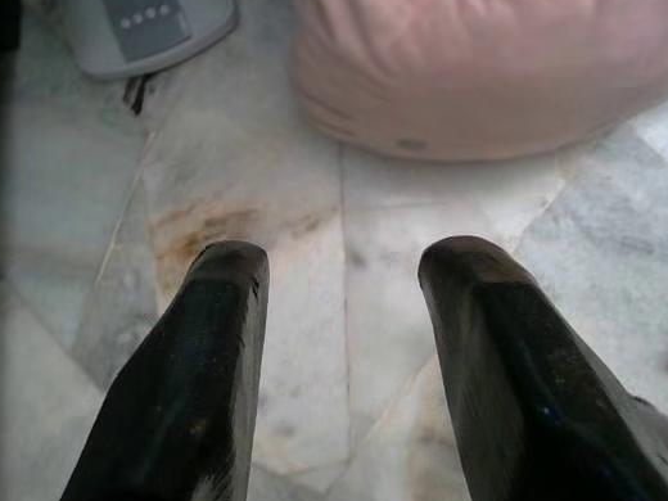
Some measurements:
1. Depth check: which is nearer the camera, the surface at [343, 147] or the surface at [442, 120]?
surface at [442, 120]
2. What's the extra depth of the surface at [43, 23] beyond the surface at [276, 425] in centimeters?
10.7
3. Report the depth value at the surface at [116, 298]. Measure in centimeters.
68.2
4. Along the viewing direction, how far away is the surface at [580, 224] in centimeters?
63.1
5. Give me the range from the camera to the surface at [19, 436]. Measure in centimeters.
68.6
6. Give an estimate of the distance between the surface at [43, 23] and the surface at [19, 436]. Measure in centimeters.
59.5
7. Say how far the surface at [116, 298] is from the surface at [343, 147]. Measure in centimeters.
36.0
